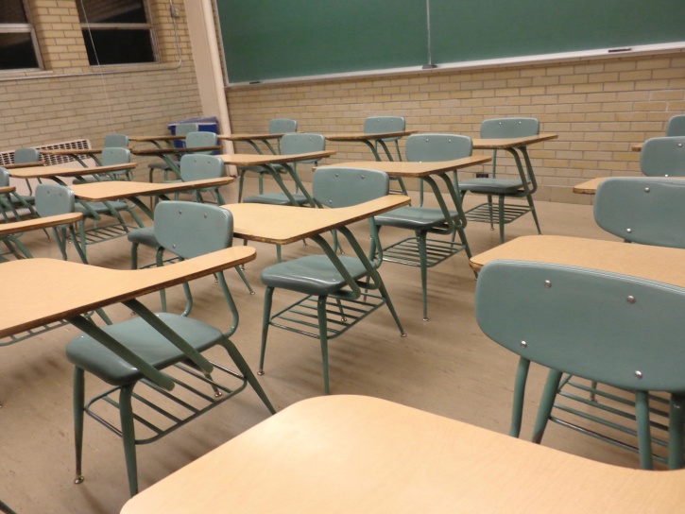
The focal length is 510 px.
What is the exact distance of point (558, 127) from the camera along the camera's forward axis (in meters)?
4.46

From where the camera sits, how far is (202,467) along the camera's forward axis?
614mm

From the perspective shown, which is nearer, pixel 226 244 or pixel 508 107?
pixel 226 244

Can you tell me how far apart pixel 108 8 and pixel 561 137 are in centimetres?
582

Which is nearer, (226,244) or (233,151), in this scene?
(226,244)

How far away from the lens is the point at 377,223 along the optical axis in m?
2.73

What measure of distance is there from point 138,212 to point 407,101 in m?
3.14

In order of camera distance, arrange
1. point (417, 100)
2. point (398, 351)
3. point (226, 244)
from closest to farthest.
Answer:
point (226, 244) → point (398, 351) → point (417, 100)

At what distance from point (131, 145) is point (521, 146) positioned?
560 centimetres

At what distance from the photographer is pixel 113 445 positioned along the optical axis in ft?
6.09

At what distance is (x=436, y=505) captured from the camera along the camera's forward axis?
1.78 feet

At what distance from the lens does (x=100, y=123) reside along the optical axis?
6566mm

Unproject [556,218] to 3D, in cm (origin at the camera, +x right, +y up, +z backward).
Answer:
(175, 31, -415)

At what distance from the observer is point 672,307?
80cm

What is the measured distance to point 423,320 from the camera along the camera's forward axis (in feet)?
8.62

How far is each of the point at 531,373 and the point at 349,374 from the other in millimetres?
757

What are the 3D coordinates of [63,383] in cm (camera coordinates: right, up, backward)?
(-128, -58, -233)

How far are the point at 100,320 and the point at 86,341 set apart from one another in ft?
4.54

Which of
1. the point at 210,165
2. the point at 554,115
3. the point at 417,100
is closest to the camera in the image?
the point at 210,165

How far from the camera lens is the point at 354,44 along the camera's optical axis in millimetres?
5535

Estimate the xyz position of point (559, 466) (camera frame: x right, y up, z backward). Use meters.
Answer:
(0.25, -0.24, -0.59)

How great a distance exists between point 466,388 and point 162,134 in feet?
20.9
